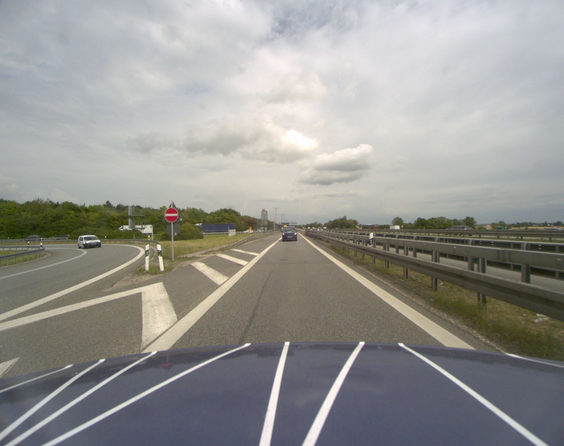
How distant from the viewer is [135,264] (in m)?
11.8

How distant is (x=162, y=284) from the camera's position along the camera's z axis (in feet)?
23.4

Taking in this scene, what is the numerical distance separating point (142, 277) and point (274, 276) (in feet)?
16.3

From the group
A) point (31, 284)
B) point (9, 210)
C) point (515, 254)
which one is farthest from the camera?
point (9, 210)

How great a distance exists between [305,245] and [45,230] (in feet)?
278

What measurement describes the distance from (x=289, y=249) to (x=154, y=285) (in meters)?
11.5

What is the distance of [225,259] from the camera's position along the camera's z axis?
12301mm

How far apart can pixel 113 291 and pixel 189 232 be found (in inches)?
1546

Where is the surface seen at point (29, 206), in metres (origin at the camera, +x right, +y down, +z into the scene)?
(-77.04, -4.89, 69.88)

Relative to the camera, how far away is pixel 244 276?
310 inches

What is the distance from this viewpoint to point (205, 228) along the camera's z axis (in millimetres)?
77894

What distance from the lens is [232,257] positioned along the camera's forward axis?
13313 mm

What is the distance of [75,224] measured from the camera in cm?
6900

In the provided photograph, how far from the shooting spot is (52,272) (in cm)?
1115

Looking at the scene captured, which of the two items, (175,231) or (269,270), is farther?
(175,231)

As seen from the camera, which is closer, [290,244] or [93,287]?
[93,287]

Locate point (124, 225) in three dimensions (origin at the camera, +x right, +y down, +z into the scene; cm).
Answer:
(-4666, 87, 6681)

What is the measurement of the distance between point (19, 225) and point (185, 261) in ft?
283

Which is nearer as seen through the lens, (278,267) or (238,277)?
(238,277)

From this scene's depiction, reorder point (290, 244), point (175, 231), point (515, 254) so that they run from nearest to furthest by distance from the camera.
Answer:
point (515, 254), point (290, 244), point (175, 231)

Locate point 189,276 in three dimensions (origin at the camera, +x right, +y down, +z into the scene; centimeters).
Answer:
(-339, 197, 816)

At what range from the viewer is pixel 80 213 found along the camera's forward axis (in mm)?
73393

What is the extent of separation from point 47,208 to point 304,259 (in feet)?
312
